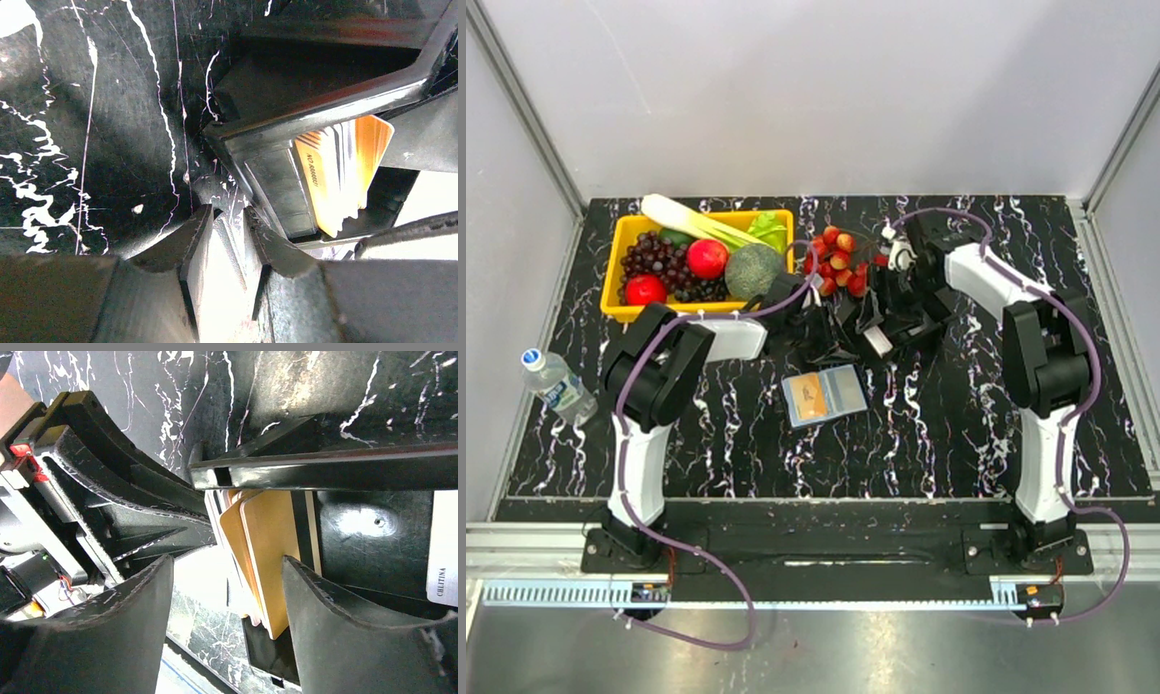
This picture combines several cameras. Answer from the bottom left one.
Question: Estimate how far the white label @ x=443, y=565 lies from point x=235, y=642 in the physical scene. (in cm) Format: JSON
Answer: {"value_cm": 22.8}

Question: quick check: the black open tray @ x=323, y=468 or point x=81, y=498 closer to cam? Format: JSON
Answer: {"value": "black open tray @ x=323, y=468"}

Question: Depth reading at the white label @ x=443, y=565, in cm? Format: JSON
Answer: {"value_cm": 13.8}

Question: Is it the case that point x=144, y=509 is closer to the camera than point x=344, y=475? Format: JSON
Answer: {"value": false}

